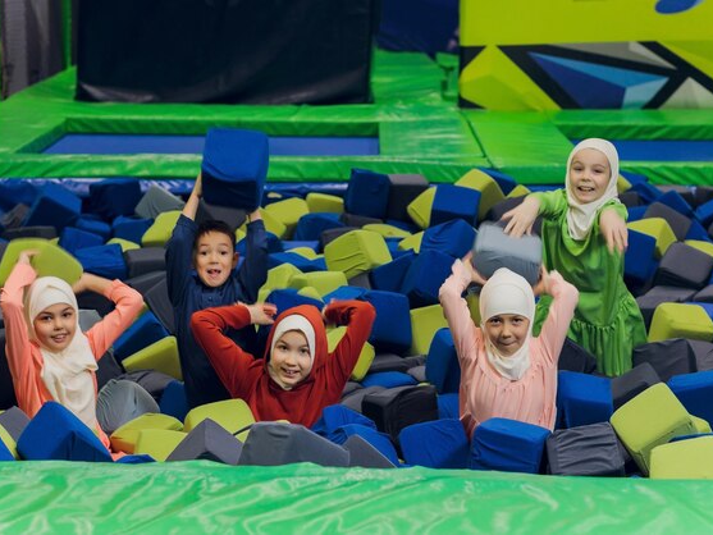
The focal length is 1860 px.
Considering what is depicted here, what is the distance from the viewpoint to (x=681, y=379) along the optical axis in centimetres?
530

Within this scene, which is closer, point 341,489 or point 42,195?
point 341,489

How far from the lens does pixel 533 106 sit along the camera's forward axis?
38.1ft

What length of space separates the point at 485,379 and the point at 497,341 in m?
0.11

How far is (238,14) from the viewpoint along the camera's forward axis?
12021mm

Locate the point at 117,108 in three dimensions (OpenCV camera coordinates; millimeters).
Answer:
(-1506, -1003, 11719)

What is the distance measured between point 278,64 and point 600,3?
2173 millimetres

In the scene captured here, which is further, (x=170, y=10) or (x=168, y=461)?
(x=170, y=10)

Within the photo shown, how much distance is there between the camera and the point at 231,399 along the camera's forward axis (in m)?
5.11

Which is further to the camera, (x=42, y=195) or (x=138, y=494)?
(x=42, y=195)

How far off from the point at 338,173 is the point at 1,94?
447cm

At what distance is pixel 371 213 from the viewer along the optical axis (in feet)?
27.2

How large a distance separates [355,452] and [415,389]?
935 millimetres

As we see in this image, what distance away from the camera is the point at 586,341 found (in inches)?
234

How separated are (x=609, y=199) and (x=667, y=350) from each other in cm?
50

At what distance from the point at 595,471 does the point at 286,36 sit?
813 cm

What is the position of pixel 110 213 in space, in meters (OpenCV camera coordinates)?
(-1.13, -0.25, 8.55)

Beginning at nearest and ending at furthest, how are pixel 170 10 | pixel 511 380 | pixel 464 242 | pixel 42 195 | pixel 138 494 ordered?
pixel 138 494 < pixel 511 380 < pixel 464 242 < pixel 42 195 < pixel 170 10

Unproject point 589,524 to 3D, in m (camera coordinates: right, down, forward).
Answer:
(0.46, 0.51, 3.71)

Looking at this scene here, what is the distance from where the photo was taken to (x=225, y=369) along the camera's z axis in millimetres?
5278

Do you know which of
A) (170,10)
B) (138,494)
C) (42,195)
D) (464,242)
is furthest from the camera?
(170,10)

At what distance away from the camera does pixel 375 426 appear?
511cm

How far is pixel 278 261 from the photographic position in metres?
7.06
